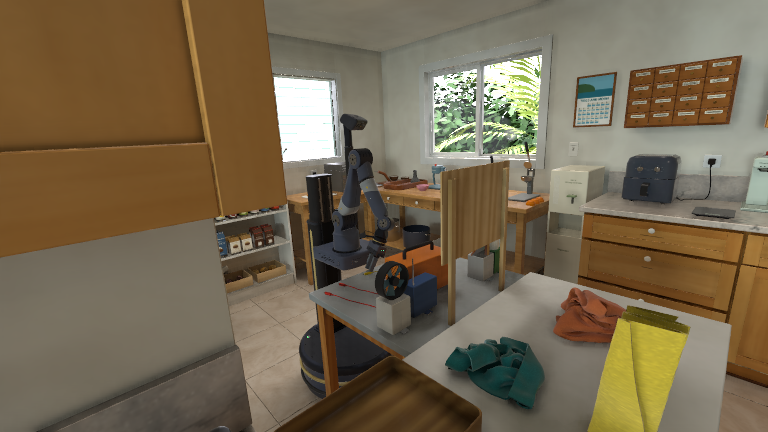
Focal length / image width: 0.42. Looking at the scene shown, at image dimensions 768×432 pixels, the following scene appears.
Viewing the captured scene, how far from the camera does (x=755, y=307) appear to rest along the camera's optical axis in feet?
5.788

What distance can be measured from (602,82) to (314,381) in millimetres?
2914

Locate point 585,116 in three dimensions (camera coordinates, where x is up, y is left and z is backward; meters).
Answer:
(0.799, -1.618, -2.699)

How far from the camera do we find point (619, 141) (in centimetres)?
257.2

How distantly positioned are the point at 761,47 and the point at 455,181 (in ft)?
7.825

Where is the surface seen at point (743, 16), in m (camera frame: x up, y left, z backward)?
(1.191, -2.146, -2.006)

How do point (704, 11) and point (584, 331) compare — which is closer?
point (584, 331)

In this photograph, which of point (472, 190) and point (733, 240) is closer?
point (472, 190)

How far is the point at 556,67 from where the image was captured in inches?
109.79

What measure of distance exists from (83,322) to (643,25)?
10.704 feet

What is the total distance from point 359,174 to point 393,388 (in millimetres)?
987

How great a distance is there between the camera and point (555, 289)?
1.321 m

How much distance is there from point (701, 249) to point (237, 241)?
327.6 cm

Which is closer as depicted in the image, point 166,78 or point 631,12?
point 166,78

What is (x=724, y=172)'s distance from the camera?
2.192 metres

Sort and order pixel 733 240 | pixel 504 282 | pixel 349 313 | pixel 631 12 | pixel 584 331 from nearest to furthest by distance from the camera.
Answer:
pixel 584 331
pixel 349 313
pixel 504 282
pixel 733 240
pixel 631 12

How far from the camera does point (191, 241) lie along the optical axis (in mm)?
547

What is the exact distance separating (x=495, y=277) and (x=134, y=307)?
133.0 cm

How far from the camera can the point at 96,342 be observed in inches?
18.92

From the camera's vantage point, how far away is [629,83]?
2.310 meters

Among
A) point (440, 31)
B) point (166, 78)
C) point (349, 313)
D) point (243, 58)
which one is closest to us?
point (166, 78)

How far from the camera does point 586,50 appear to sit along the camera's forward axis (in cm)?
261.3

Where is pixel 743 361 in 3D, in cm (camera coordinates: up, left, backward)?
(-79.3, -196.0, -183.2)
